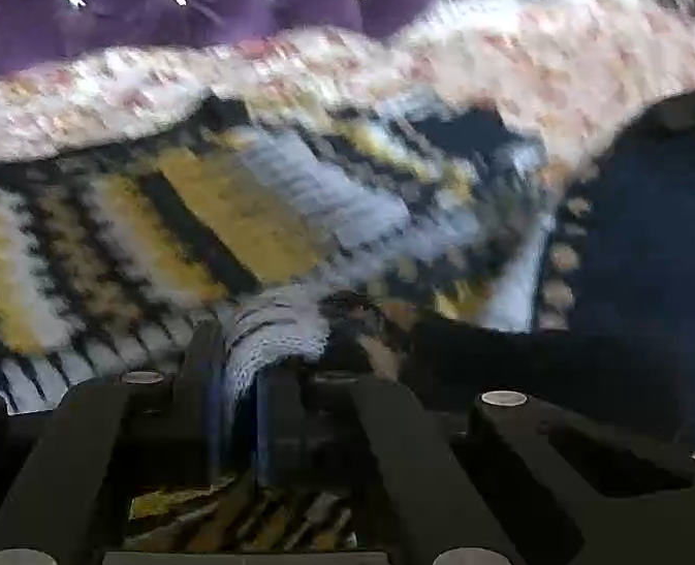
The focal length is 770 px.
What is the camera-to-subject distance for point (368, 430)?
0.091 meters

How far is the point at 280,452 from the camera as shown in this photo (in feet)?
0.321

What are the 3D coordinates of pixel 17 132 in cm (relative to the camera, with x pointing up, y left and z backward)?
(9.3, 21.0, -45.4)

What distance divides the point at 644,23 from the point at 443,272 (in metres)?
0.629

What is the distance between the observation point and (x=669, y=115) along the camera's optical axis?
0.943 feet

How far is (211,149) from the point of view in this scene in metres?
0.414

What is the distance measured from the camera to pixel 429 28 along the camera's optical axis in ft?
2.418

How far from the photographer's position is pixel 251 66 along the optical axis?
607 mm

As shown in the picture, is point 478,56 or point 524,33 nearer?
point 478,56

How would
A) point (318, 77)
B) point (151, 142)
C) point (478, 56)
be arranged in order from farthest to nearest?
1. point (478, 56)
2. point (318, 77)
3. point (151, 142)

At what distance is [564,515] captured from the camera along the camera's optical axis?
0.073 metres

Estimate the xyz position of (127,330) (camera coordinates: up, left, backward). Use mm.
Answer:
(-19, 81, -279)

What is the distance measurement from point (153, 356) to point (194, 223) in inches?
3.74

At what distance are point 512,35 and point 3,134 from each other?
1.670ft

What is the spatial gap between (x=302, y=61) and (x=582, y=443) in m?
0.575

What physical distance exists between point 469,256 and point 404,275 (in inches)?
1.38

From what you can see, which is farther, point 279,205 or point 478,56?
point 478,56

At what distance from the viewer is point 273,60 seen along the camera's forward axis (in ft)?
2.041

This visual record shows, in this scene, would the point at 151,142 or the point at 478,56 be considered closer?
the point at 151,142

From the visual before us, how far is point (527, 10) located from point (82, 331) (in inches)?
26.81

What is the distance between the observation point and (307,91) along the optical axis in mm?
558

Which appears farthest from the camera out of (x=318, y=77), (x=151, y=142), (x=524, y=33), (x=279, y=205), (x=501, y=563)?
(x=524, y=33)

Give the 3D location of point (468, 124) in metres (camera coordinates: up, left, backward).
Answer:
(0.095, -0.075, -0.465)
